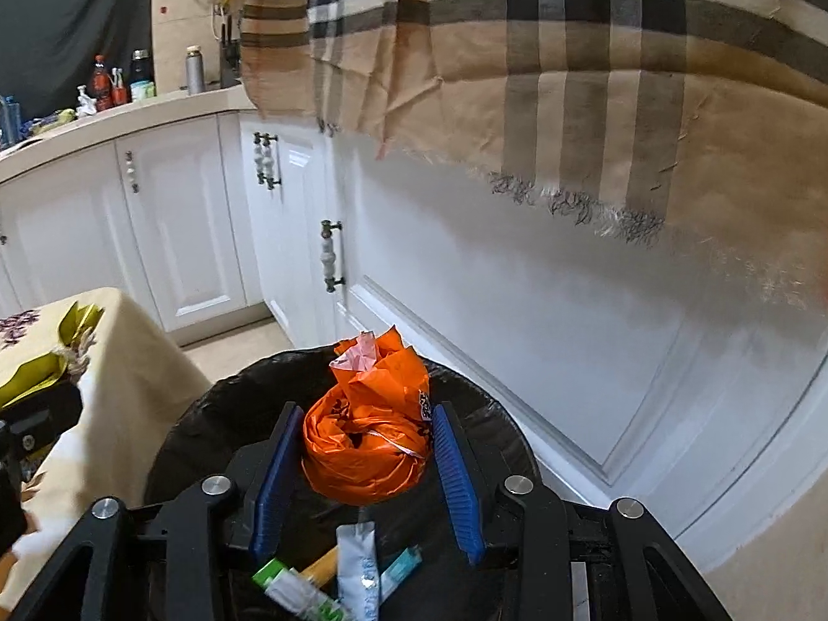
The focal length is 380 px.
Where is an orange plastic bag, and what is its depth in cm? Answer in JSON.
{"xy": [367, 434], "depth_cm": 11.1}
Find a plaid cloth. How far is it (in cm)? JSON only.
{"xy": [642, 79], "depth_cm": 11.6}
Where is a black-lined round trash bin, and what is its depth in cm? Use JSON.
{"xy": [442, 613], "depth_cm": 21.9}
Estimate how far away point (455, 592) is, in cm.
22.2
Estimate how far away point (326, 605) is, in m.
0.24
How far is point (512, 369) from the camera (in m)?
0.33
